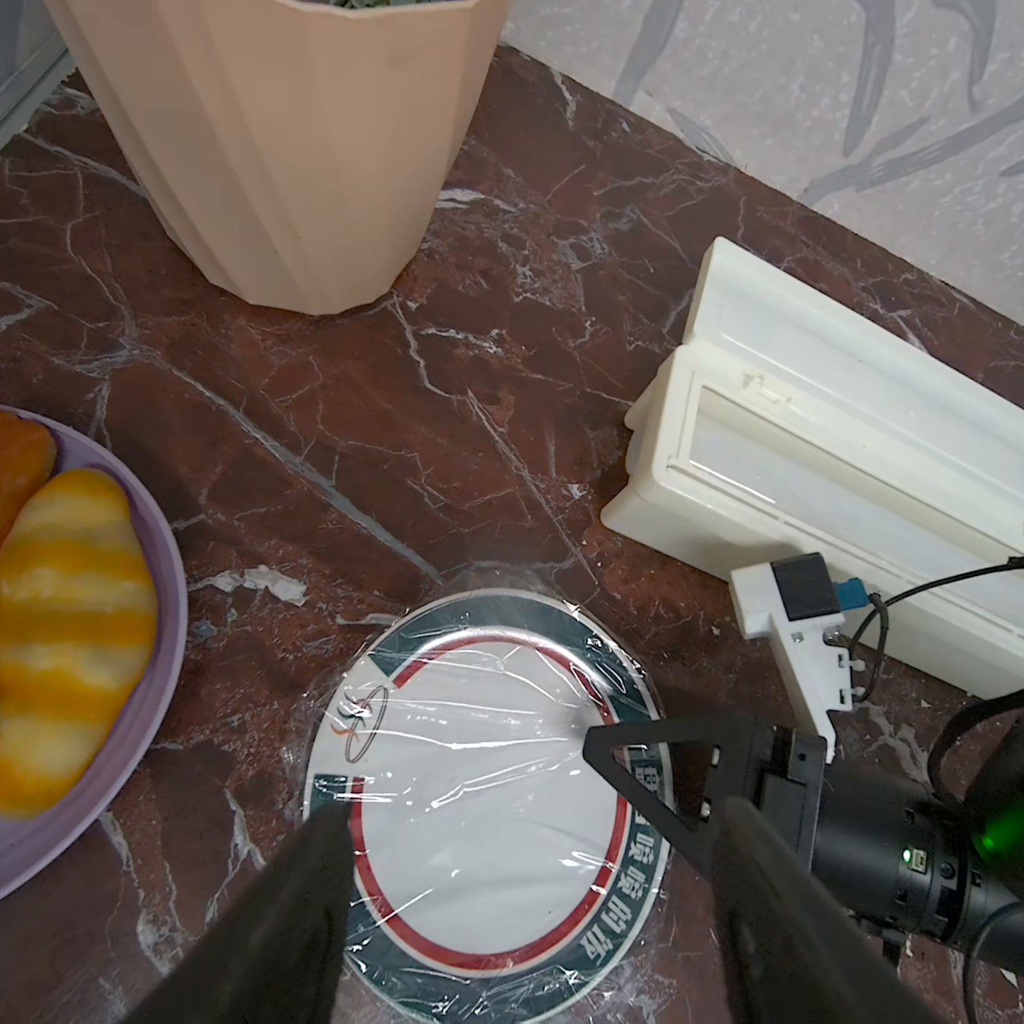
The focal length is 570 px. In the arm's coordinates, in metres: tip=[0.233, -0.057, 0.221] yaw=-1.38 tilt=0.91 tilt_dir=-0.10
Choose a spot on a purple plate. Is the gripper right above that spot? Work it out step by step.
Purple plate: pixel (1, 851)
Where the gripper would land: (384, 785)
Offset right in the image: about -0.142 m
Offset up in the image: about -0.019 m
Image right, in the arm's axes = (cos(yaw), sin(yaw)) = (cos(-1.38), sin(-1.38)) = (0.190, -0.982)
Image up, in the arm's axes = (-sin(yaw), cos(yaw)) = (0.982, 0.190)
Move = offset right * image right + offset up * image up = -0.142 * (0.190, -0.982) + (-0.019) * (0.982, 0.190) = (-0.046, 0.136) m
Goal = tip + move = (0.233, -0.057) + (-0.046, 0.136) = (0.187, 0.079) m
Distance to move = sqrt((-0.046)^2 + 0.136^2) = 0.144 m
Lined up (within 0.02 m)? 0.144 >= 0.02, so no
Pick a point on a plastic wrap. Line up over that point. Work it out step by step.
Plastic wrap: pixel (508, 858)
Where the gripper would land: (384, 785)
Offset right in the image: about 0.064 m
Offset up in the image: about -0.033 m
Image right, in the arm's axes = (cos(yaw), sin(yaw)) = (cos(-1.38), sin(-1.38)) = (0.190, -0.982)
Image up, in the arm's axes = (-sin(yaw), cos(yaw)) = (0.982, 0.190)
Move = offset right * image right + offset up * image up = 0.064 * (0.190, -0.982) + (-0.033) * (0.982, 0.190) = (-0.020, -0.069) m
Goal = tip + move = (0.233, -0.057) + (-0.020, -0.069) = (0.213, -0.126) m
Distance to move = sqrt((-0.020)^2 + (-0.069)^2) = 0.072 m
Lined up to begin with (within 0.02 m)? 0.072 >= 0.02, so no
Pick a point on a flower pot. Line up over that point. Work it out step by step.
Flower pot: pixel (286, 112)
Where the gripper would land: (384, 785)
Offset right in the image: about -0.072 m
Offset up in the image: about 0.219 m
Image right, in the arm's axes = (cos(yaw), sin(yaw)) = (cos(-1.38), sin(-1.38)) = (0.190, -0.982)
Image up, in the arm's axes = (-sin(yaw), cos(yaw)) = (0.982, 0.190)
Move = offset right * image right + offset up * image up = -0.072 * (0.190, -0.982) + 0.219 * (0.982, 0.190) = (0.201, 0.112) m
Goal = tip + move = (0.233, -0.057) + (0.201, 0.112) = (0.434, 0.055) m
Distance to move = sqrt(0.201^2 + 0.112^2) = 0.230 m
Lined up to begin with (within 0.02 m)? 0.230 >= 0.02, so no
